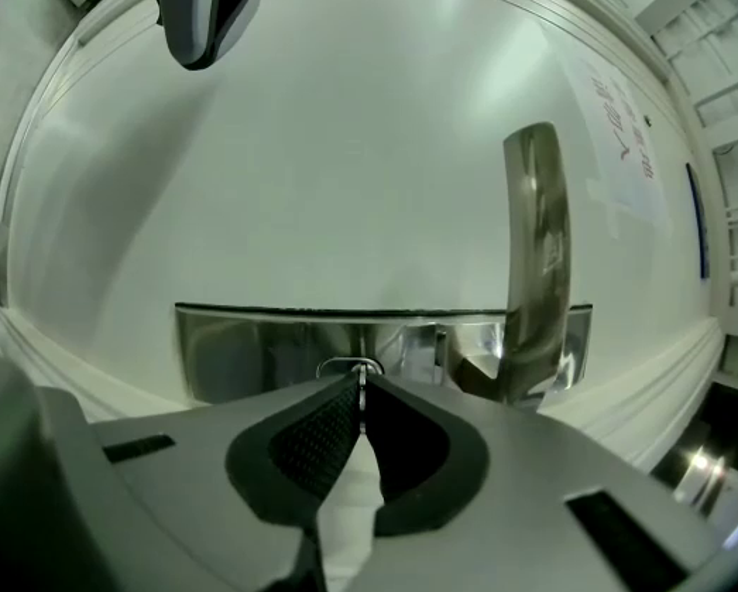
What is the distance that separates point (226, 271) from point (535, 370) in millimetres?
168

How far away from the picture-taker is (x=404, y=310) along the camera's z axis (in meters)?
0.127

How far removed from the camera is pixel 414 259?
4.90 inches

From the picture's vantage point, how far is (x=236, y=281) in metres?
0.122

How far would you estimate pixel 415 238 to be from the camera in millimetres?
123

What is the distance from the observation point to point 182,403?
0.127 m

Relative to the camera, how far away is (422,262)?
4.91 inches

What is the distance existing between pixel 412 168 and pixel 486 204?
0.054m

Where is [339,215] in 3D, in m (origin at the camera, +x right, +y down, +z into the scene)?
(-0.018, -0.048, 0.120)

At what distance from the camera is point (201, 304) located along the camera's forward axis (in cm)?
12.1

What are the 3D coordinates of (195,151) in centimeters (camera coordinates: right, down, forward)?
(-12.9, -10.4, 10.9)

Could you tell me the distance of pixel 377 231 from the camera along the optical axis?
0.122 meters

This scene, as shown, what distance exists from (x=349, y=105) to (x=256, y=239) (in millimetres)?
110

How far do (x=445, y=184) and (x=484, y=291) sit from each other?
73 mm

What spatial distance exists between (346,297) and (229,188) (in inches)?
4.20

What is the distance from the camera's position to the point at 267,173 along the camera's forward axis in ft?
0.378

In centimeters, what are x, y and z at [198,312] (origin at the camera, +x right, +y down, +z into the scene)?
(-11.4, 1.3, 12.0)

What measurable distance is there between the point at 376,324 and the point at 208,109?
0.682ft
